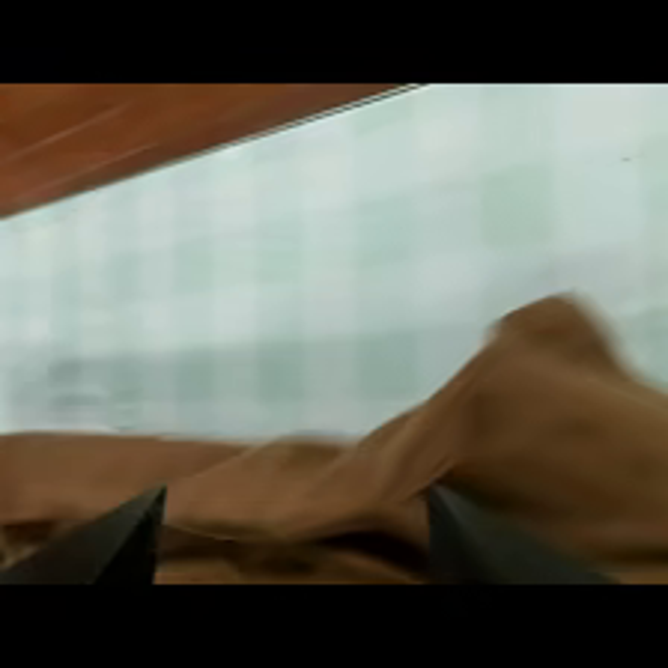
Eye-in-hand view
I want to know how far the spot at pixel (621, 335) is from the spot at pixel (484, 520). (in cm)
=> 19.7 centimeters
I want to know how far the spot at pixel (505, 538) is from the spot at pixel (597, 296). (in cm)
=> 21.3 centimeters
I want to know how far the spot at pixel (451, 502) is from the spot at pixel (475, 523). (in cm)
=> 1.5 centimeters
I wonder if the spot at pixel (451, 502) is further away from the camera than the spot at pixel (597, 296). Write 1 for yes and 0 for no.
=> 0
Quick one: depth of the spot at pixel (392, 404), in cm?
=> 39.5 centimeters
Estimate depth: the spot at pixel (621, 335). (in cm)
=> 32.2 centimeters
